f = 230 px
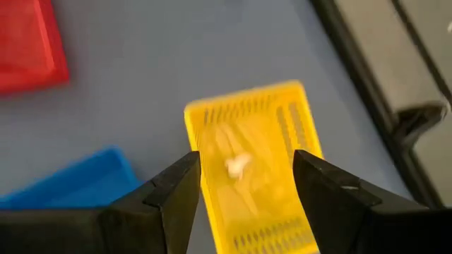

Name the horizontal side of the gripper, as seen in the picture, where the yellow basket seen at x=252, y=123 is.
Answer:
right
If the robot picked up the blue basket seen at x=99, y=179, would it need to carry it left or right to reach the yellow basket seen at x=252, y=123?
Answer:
right
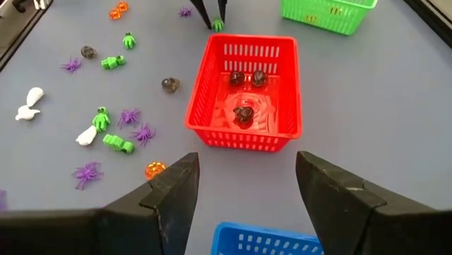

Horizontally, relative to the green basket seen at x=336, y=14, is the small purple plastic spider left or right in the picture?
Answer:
left
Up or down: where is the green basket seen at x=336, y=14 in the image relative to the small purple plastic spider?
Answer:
up
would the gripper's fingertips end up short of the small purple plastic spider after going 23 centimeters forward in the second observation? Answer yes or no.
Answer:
no
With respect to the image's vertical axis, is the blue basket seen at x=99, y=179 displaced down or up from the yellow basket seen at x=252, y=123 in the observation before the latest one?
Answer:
down
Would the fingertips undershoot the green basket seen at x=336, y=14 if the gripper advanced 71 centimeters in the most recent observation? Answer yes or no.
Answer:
no
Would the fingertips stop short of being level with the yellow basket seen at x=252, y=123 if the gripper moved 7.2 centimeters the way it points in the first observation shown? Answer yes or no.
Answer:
yes
